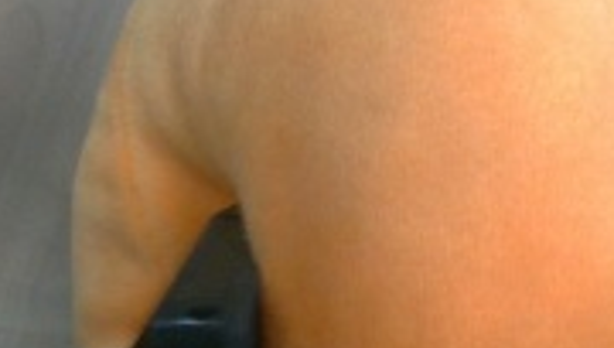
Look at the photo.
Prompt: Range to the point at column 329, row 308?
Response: I'd say 3.2 in.

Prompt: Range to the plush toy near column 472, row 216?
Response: I'd say 3.0 in.

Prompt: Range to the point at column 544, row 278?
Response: I'd say 3.0 in.

